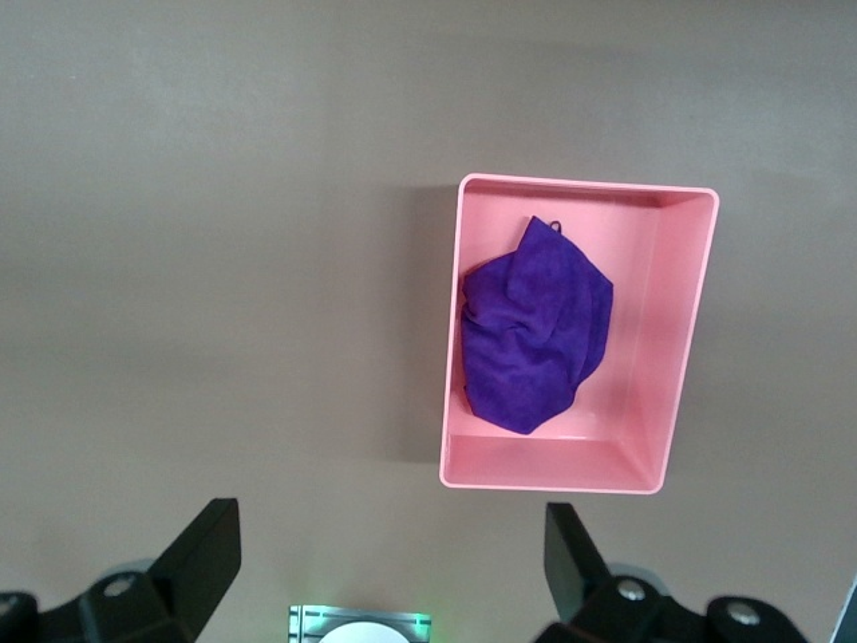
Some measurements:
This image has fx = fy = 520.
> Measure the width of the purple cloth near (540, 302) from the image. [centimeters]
Best guess: 20.3 centimeters.
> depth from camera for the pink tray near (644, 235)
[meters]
That's 0.582 meters.
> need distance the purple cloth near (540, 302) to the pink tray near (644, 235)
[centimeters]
Around 14.2 centimeters, point to point.
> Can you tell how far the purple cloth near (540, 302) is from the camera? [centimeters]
57.6 centimeters, roughly.
